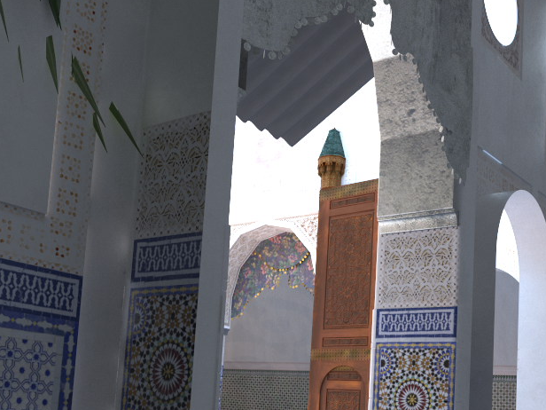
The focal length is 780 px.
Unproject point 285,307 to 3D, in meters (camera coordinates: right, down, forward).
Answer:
(0.14, 1.12, 8.47)

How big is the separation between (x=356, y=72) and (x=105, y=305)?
78.0 inches

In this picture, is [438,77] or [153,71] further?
[438,77]

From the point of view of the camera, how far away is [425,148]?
2.55 meters

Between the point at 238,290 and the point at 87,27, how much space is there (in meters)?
4.73

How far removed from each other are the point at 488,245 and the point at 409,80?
79 cm

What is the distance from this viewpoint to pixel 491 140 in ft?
11.3

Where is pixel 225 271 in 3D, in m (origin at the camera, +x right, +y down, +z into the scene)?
(-0.09, 0.13, 1.51)

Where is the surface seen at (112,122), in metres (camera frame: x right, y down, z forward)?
(-0.35, -0.18, 1.73)

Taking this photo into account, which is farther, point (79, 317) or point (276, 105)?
point (276, 105)

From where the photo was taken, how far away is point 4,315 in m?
1.43

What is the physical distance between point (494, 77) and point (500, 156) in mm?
334

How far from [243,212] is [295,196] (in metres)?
0.49

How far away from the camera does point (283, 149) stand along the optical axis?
6.00 meters

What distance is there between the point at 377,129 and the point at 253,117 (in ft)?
7.73

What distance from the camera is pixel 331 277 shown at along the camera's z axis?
5.34 meters

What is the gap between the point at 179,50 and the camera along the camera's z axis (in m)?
1.77

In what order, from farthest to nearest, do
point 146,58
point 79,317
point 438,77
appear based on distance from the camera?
point 438,77
point 146,58
point 79,317

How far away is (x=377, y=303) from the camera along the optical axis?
2.55m

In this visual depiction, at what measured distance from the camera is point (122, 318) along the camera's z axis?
168 cm

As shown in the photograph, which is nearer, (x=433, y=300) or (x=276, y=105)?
(x=433, y=300)

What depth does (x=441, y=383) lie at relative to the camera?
7.67 ft

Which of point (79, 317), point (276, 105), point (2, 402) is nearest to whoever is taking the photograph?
point (2, 402)
